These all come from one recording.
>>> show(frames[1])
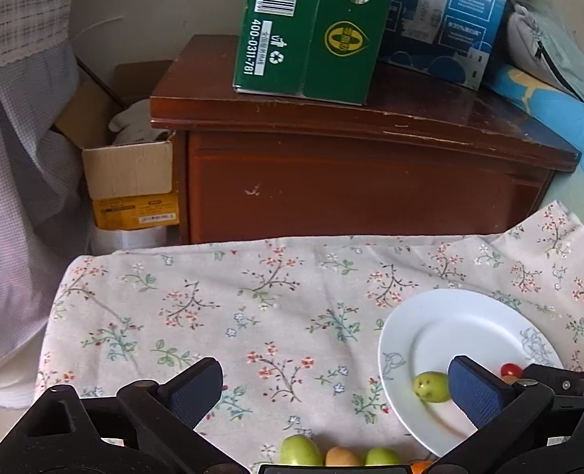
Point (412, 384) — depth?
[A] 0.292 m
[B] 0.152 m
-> [A] 0.292 m
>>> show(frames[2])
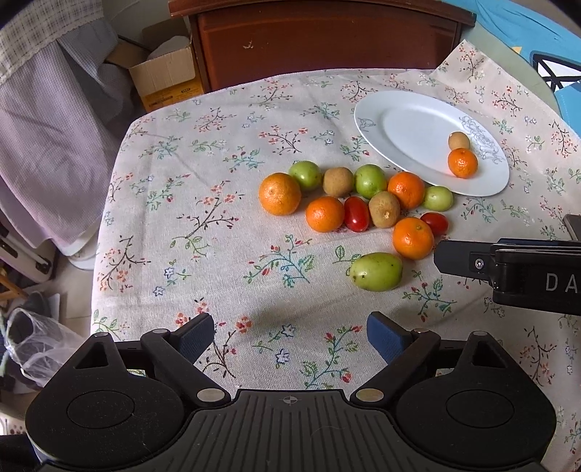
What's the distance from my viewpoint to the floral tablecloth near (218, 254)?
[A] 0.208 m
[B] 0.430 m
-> [A] 0.208 m
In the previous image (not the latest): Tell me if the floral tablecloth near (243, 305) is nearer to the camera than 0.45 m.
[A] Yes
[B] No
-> [A] Yes
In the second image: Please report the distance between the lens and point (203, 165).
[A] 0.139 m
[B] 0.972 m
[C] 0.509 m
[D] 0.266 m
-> [D] 0.266 m
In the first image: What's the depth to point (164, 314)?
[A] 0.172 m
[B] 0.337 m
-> [B] 0.337 m
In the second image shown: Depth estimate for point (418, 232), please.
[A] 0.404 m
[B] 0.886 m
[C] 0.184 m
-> [C] 0.184 m
